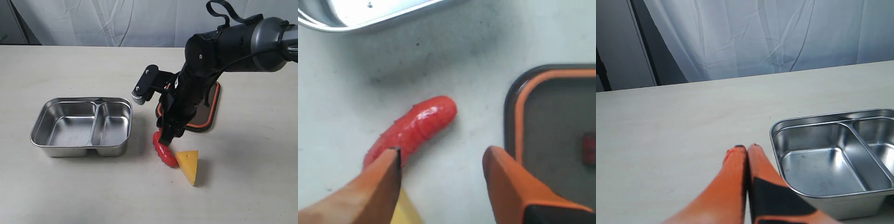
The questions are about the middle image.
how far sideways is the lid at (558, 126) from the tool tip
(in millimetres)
Right: 101 mm

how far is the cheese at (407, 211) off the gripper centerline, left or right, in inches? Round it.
Left: 1 in

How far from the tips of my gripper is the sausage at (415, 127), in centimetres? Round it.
5 cm

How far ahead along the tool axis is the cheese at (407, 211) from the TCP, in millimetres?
33 mm

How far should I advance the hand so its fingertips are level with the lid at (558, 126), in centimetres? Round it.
8 cm

